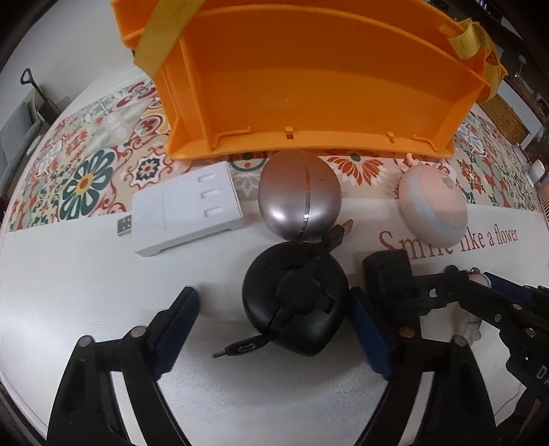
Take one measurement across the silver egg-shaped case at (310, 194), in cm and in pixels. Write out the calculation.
Actual span ≈ 5.0 cm
Opposite edges: (257, 196), (341, 194)
Span in pixels = √((341 − 257)² + (196 − 194)²) = 84 px
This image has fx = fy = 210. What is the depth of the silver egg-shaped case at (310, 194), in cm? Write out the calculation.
Depth = focal length × actual span ÷ span in pixels = 210 × 5.0 ÷ 84 = 12.5 cm
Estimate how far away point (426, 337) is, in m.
0.10
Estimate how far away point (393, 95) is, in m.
0.12
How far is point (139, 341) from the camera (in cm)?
6.2
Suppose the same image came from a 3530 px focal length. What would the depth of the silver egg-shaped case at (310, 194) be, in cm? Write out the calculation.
Depth = focal length × actual span ÷ span in pixels = 3530 × 5.0 ÷ 84 = 210.1 cm
